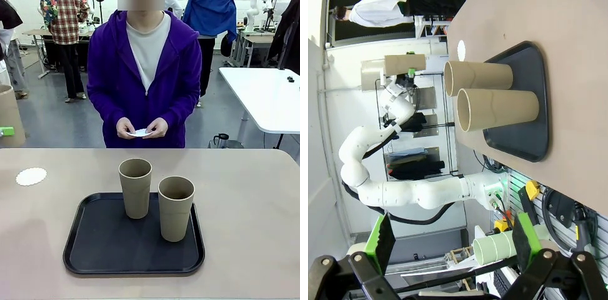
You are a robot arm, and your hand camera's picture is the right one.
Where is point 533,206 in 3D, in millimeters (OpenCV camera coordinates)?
(275, 202, 769)

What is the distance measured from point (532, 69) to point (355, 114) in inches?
162.45

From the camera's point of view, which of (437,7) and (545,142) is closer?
(545,142)

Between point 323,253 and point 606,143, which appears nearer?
point 606,143

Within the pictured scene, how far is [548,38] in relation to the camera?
37.9 cm

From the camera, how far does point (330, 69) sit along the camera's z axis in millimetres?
3816

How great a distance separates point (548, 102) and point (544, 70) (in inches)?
2.57

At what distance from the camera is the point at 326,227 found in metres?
3.10

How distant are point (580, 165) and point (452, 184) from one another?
658 millimetres

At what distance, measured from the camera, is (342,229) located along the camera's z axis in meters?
3.84

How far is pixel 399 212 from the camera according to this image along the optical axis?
13.922 ft

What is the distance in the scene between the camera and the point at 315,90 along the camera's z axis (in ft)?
11.10

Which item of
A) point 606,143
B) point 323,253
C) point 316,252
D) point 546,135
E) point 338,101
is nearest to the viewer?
point 606,143

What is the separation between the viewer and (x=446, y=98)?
424.6cm

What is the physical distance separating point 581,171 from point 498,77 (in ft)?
0.96

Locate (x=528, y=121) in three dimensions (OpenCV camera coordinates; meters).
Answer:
(0.161, -0.065, 0.501)

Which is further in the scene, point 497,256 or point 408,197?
point 408,197

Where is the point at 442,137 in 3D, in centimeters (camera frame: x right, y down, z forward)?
(-29.7, -22.9, 423.6)

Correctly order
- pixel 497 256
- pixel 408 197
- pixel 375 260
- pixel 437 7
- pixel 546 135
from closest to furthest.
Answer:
pixel 375 260, pixel 546 135, pixel 497 256, pixel 408 197, pixel 437 7

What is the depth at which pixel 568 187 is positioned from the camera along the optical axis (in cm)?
39.2

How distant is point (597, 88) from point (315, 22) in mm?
4873

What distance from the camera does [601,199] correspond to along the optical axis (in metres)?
0.31

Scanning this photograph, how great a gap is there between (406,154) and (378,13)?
2603 millimetres
